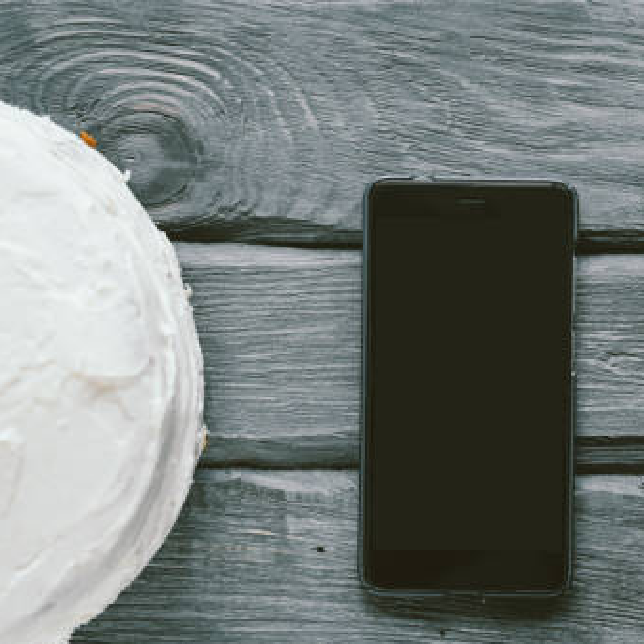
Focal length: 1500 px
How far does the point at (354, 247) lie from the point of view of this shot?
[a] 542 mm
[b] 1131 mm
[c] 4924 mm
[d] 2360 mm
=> [a]
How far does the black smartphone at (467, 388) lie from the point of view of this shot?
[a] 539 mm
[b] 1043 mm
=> [a]
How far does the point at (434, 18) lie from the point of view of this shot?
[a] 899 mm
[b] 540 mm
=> [b]
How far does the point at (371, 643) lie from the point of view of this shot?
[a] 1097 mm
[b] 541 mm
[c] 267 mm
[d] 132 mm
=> [b]
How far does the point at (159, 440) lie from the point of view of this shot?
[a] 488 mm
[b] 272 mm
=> [a]
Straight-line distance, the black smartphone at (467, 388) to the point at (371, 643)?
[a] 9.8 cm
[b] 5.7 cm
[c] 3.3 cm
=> [a]
